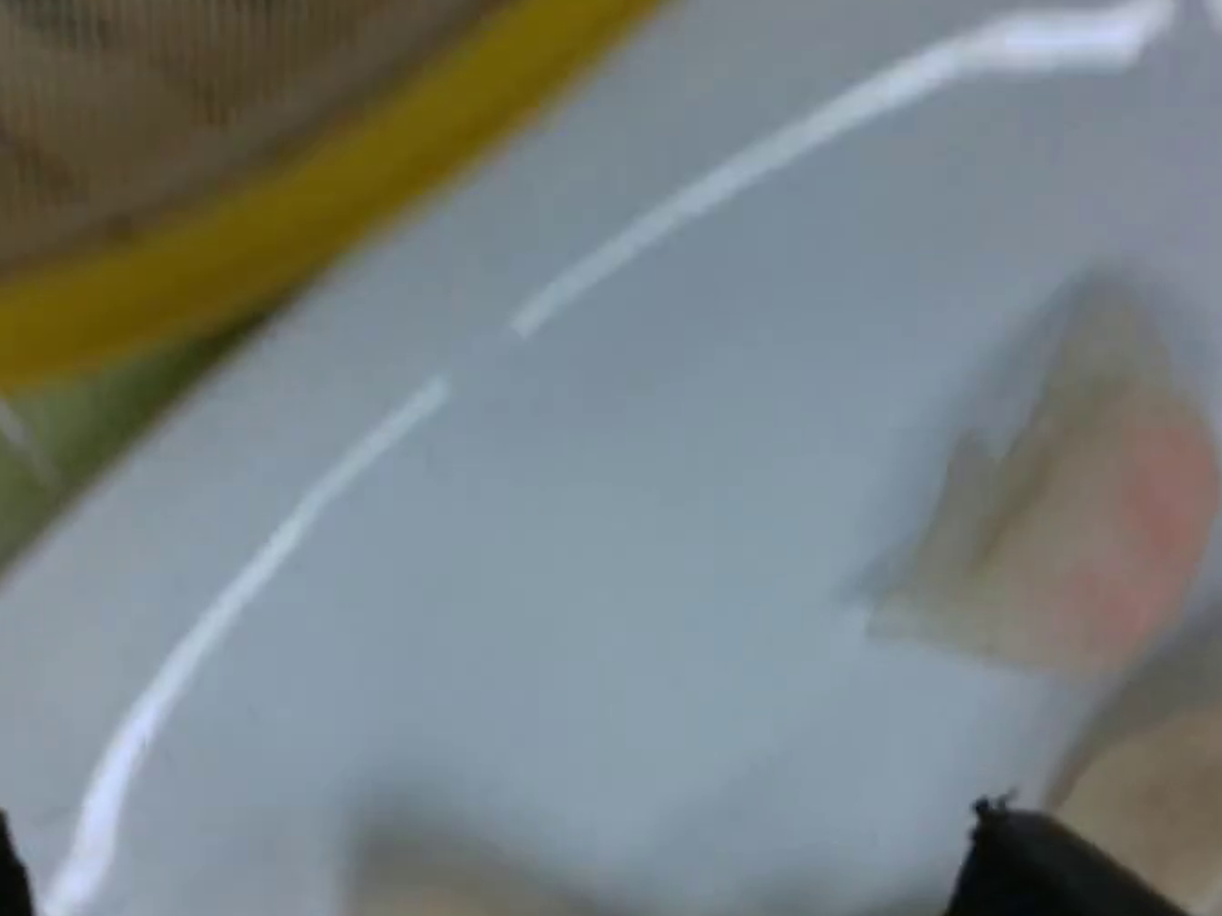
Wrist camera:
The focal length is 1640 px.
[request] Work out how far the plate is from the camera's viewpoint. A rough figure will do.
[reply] 19 cm
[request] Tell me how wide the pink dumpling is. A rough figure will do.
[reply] 3 cm
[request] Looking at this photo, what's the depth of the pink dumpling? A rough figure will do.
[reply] 20 cm
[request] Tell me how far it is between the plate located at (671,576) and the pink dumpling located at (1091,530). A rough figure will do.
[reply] 5 cm
